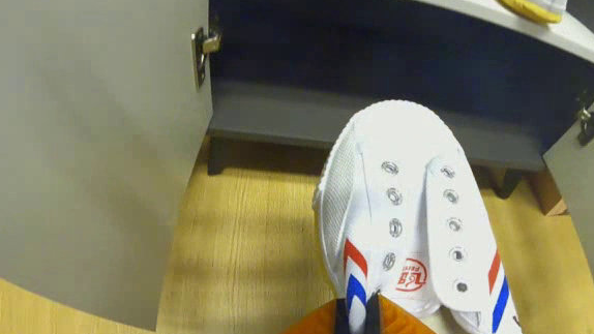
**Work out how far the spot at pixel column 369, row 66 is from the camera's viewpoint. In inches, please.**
around 17.8 inches

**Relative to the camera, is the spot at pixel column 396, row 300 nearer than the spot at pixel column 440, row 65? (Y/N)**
Y

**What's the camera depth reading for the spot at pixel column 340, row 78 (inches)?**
around 16.9 inches

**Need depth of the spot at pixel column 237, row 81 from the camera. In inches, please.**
around 16.0 inches

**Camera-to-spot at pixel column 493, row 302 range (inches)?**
around 4.2 inches

